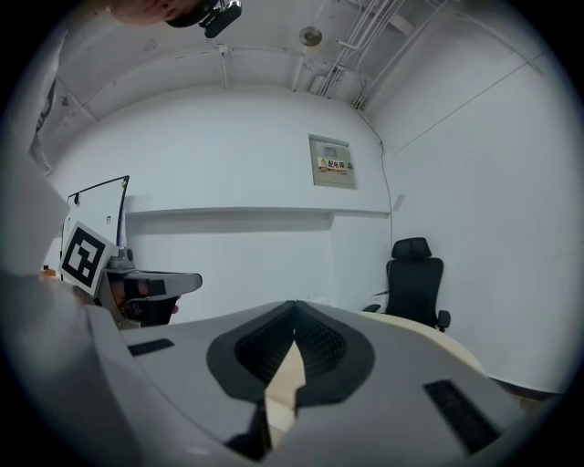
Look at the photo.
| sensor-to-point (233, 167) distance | 94 cm. |
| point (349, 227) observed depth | 114 cm. |
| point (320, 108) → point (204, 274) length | 203 cm. |
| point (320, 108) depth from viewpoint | 125 cm. |
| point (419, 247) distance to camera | 90 cm. |
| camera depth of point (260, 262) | 104 cm. |
